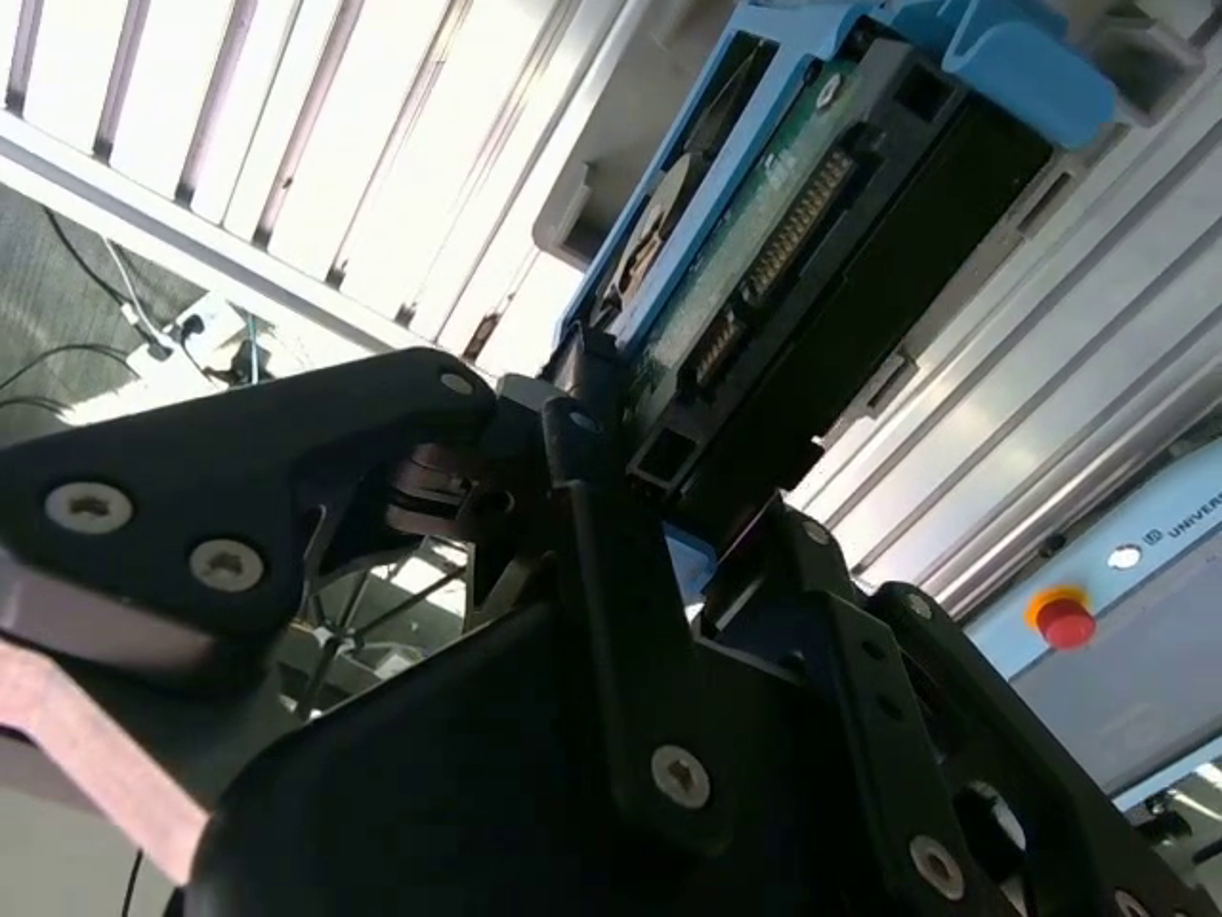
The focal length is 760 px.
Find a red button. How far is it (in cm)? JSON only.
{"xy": [1066, 625], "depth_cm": 43.8}
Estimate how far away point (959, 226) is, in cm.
10.1
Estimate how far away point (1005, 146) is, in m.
0.095
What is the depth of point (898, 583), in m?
0.123
